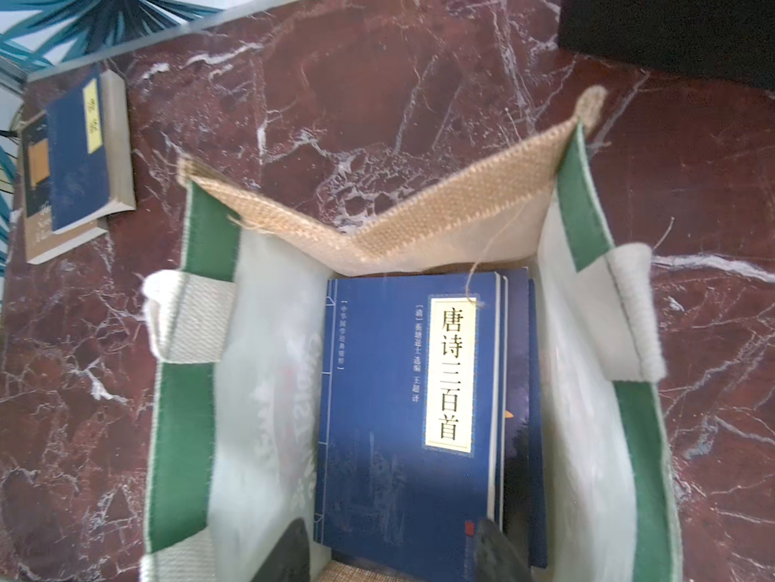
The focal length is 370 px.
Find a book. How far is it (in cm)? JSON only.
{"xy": [90, 157], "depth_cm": 50.1}
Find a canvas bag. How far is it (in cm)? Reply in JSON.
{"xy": [233, 309], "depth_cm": 18.8}
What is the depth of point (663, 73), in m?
0.328
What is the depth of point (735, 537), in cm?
28.7
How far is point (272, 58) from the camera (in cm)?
45.7
